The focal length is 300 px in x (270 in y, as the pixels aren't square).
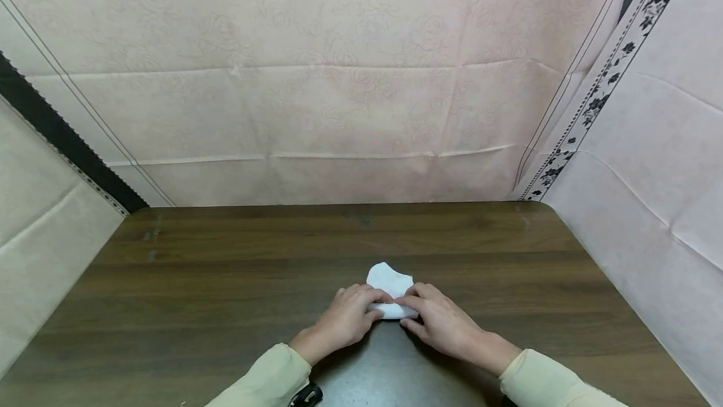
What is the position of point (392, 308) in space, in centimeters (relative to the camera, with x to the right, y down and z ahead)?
(5.2, 19.4, 50.9)

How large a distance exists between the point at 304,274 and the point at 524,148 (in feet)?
1.796

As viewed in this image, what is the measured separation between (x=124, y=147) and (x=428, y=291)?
61.2cm

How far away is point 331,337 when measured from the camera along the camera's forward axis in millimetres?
395

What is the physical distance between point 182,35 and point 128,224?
48.3 centimetres

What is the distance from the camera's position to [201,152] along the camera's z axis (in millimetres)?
588

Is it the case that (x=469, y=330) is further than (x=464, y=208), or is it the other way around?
(x=464, y=208)

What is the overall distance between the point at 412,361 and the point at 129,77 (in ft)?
2.114

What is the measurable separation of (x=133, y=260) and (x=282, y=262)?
0.290 metres

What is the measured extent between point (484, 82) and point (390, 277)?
0.409 m

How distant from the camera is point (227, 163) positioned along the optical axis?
61.7cm

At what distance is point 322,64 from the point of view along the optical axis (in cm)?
47.2

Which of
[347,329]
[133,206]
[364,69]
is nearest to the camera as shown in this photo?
[347,329]

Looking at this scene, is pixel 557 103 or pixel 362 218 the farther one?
pixel 362 218

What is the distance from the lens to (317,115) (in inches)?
21.28

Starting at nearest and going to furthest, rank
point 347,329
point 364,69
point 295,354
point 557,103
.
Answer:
point 295,354 → point 347,329 → point 364,69 → point 557,103

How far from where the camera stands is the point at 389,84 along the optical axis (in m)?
0.487

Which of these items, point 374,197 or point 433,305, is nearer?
point 433,305

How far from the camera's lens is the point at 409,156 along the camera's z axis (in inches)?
24.17

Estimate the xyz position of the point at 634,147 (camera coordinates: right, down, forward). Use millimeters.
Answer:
(482, -110, 532)

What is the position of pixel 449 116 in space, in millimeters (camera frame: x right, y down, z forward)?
(160, -175, 546)

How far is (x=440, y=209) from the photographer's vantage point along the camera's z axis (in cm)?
73.5

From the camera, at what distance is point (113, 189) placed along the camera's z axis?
647mm
